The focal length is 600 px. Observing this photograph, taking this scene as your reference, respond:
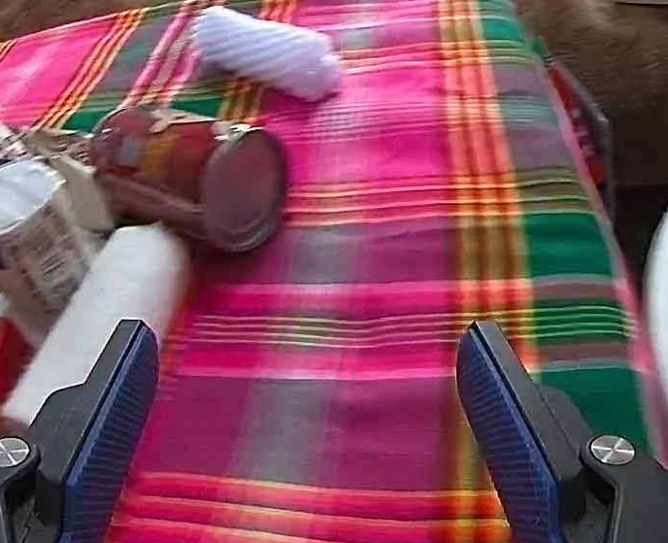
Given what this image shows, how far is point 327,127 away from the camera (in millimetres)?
297

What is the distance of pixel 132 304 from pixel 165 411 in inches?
1.62

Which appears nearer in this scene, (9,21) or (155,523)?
(155,523)

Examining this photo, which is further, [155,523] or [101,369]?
[155,523]

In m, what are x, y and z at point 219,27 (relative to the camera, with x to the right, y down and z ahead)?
(-0.069, -0.146, 0.336)

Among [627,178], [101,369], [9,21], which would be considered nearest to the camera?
[101,369]

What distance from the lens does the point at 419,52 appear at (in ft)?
1.107

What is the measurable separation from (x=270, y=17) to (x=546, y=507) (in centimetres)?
39.9

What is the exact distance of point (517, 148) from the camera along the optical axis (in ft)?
0.866

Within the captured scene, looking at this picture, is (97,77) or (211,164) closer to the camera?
(211,164)

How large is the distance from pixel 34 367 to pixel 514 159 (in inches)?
8.53

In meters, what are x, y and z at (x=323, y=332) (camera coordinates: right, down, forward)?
(-0.004, 0.022, 0.215)

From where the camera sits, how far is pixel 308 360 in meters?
0.208

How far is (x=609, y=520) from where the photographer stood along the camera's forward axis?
68 mm

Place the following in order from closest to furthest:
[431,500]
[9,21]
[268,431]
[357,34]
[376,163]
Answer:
[431,500]
[268,431]
[376,163]
[357,34]
[9,21]

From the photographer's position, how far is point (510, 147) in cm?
26.5

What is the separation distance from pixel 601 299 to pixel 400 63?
19.2 cm

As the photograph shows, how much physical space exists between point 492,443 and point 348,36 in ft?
1.050

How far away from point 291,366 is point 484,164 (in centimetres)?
12.7

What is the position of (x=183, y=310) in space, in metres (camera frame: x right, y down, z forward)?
(-0.059, 0.016, 0.232)

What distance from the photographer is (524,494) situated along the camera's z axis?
0.085m

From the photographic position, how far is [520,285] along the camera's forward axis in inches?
8.39

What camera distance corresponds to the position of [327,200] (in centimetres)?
26.2
